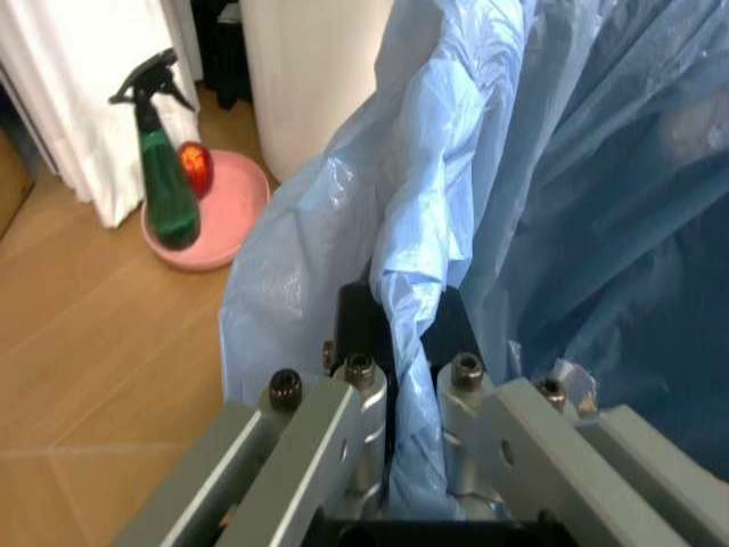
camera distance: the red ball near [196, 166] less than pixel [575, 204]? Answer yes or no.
No
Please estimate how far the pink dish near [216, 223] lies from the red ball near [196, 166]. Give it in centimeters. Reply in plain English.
Measured point to point, the pink dish near [216, 223] and the red ball near [196, 166] are 7.7 centimeters apart.
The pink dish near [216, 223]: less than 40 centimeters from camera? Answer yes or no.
No
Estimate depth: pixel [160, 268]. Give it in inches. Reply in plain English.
Pixel [160, 268] appears at a camera distance of 23.2 inches.
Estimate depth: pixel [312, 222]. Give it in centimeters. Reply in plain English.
Relative to the camera, pixel [312, 222] sits at a depth of 15.3 centimeters.
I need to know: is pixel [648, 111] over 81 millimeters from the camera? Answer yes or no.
Yes
